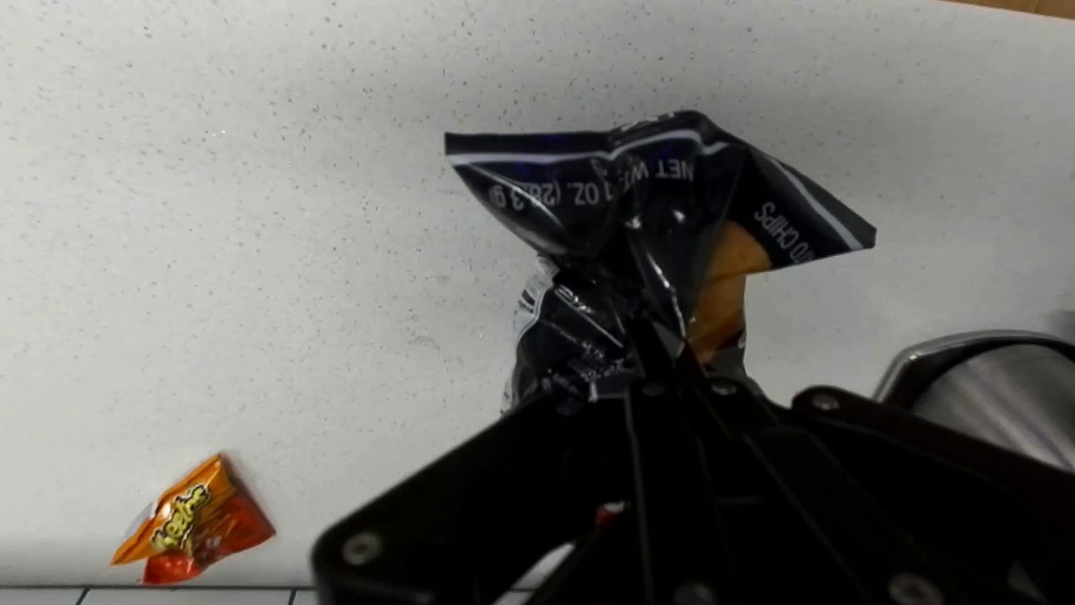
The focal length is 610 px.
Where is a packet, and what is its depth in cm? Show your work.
Location: (207, 523)
Edges: (159, 499), (206, 567)
Apparent size = √((206 - 159)² + (567 - 499)²) = 83 px
Actual size ≈ 7.5 cm
Distance = focal length × actual size / apparent size = 610 × 7.5 / 83 = 55.1 cm
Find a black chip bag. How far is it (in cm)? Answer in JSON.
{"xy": [655, 211], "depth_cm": 15.0}
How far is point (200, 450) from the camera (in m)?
0.542
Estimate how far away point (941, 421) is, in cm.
52.8
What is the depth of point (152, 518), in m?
0.524
